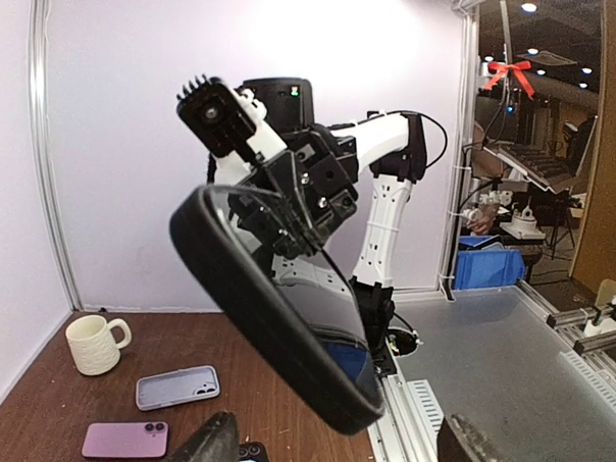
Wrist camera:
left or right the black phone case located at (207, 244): Left
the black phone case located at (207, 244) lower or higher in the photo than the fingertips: Higher
